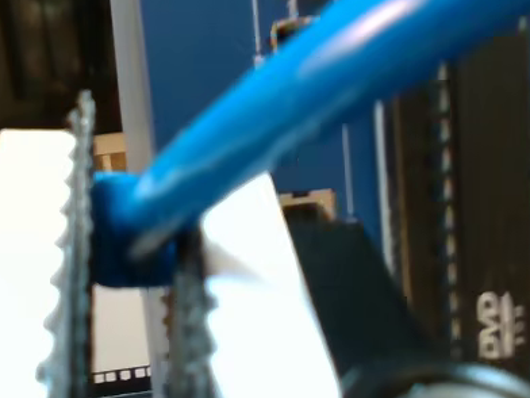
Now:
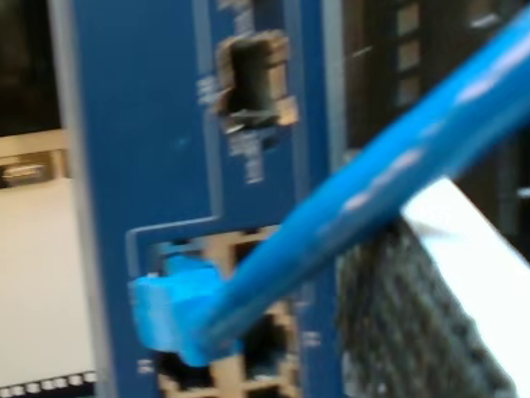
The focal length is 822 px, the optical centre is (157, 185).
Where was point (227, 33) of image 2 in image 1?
[273, 17]
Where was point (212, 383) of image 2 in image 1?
hidden
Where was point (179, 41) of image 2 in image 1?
[230, 23]
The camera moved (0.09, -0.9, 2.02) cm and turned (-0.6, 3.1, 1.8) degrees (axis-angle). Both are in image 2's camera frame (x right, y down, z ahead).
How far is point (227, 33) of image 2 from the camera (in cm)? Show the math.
Match in image 1: (273, 17)
Lens distortion: small
With the camera's turn undone = (273, 17) rotated by (0.6, -3.1, -1.8) degrees = (223, 6)
Shift in y = 6 - 33 = -27 px
Pixels from centre = 6 - 185 = -179 px
Depth = (focal length * move down - pixels from centre * move ahead) / shift = (822 * (-0.9) - (-179) * 2.02) / (-27) = (-739.8 - (-361.58)) / (-27) = -378.22 / (-27) = 14.0 cm
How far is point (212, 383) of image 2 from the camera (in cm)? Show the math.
Match in image 1: hidden, so can't triangulate
Depth by eye ~ 15.3 cm
